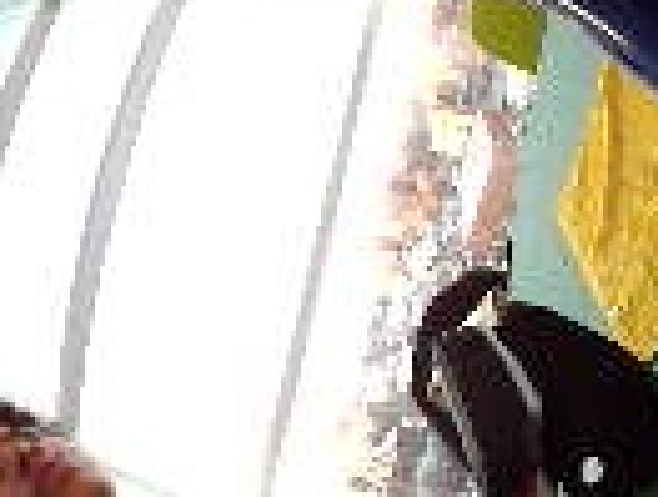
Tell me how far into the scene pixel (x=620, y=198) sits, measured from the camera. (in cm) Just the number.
34.1
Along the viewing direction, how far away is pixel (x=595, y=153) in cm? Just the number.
40.1
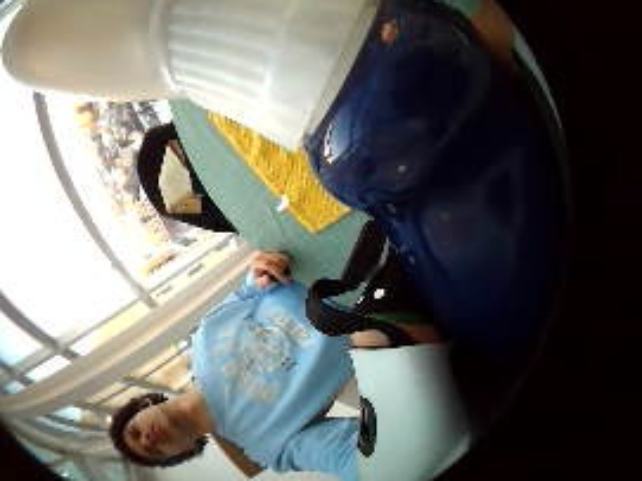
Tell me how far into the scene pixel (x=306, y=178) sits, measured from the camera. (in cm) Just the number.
26.1
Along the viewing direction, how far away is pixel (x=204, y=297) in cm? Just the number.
141.6
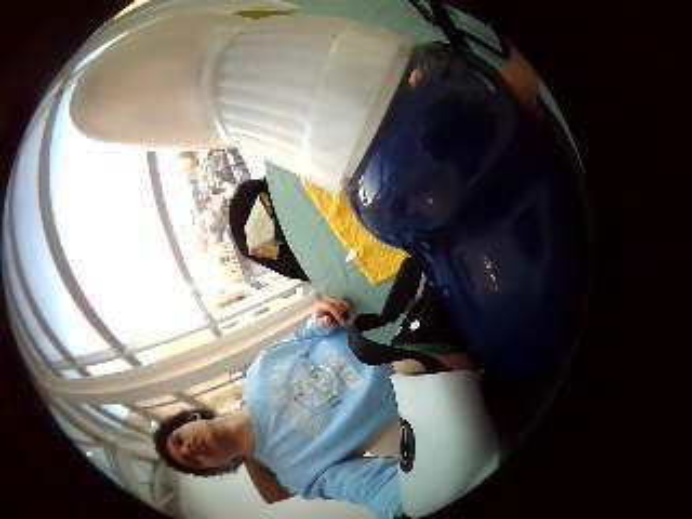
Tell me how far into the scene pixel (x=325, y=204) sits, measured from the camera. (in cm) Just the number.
34.1
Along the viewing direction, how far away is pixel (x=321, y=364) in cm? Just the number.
42.4
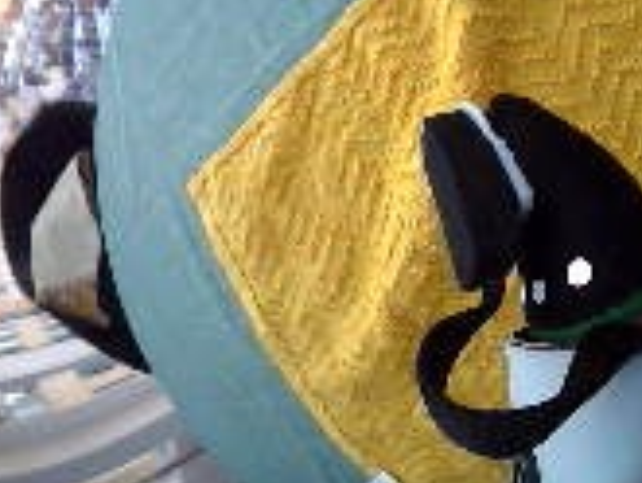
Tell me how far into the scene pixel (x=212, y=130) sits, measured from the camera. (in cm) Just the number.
15.2
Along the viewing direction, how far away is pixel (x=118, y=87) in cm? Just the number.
19.6
